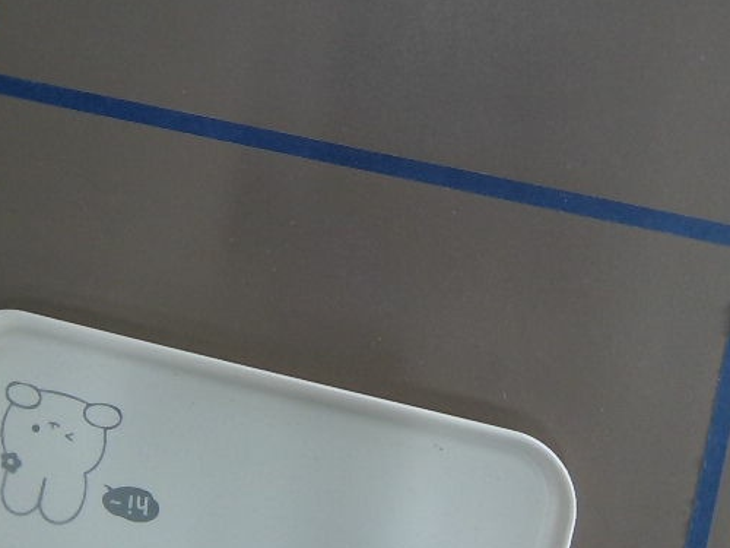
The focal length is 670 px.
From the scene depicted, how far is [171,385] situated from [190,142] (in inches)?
4.77

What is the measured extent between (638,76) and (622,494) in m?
0.202

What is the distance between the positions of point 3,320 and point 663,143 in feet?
1.096

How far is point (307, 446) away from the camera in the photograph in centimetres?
32.5

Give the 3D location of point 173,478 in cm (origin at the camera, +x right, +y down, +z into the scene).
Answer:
(-9.4, 10.0, 32.5)

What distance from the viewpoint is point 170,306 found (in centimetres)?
33.1

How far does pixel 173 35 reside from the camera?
1.107ft

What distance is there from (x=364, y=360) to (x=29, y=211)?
18.5 centimetres

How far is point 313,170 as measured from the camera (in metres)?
0.334

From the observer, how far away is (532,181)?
1.093 ft

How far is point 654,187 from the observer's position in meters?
0.332

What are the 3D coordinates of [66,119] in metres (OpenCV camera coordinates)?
(-0.151, -0.079, 0.336)

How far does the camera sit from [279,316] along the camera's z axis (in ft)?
1.086

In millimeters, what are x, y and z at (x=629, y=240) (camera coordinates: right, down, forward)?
(128, -16, 331)

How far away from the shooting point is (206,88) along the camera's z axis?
0.336 meters

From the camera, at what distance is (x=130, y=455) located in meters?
0.326

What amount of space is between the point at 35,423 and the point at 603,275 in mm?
288

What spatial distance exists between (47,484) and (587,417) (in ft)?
0.874
